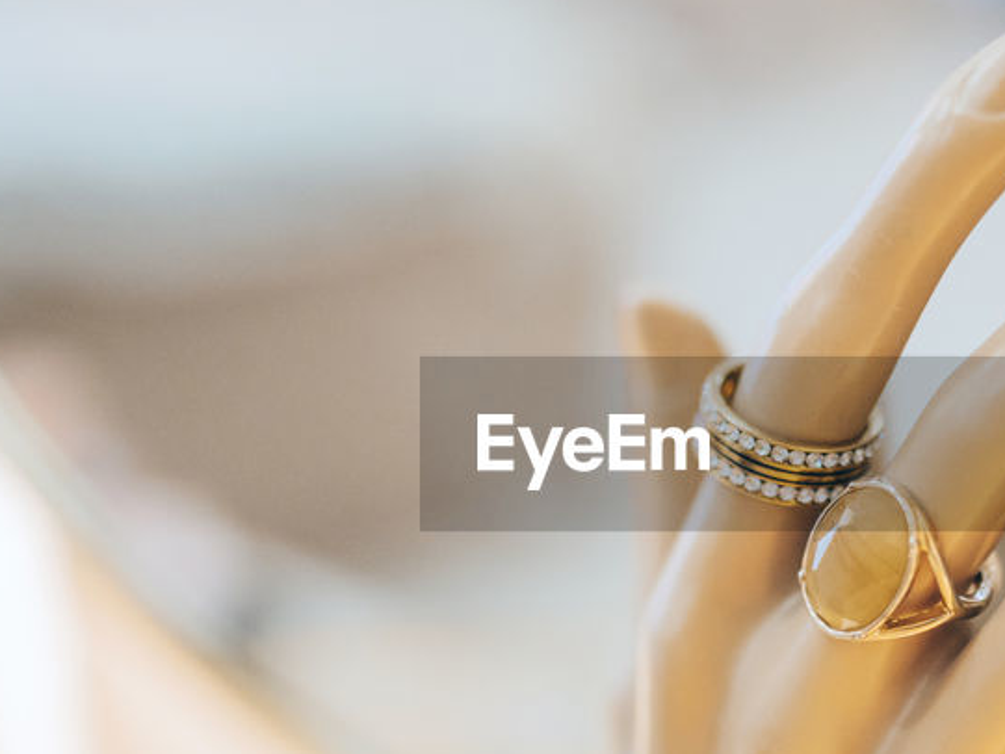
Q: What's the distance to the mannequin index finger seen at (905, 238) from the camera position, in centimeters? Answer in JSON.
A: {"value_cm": 21.8}
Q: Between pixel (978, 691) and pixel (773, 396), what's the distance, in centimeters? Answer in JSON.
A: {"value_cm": 4.4}
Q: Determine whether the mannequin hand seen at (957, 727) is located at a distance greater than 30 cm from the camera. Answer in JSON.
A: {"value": false}
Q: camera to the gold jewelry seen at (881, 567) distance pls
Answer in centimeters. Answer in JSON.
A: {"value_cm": 22.6}
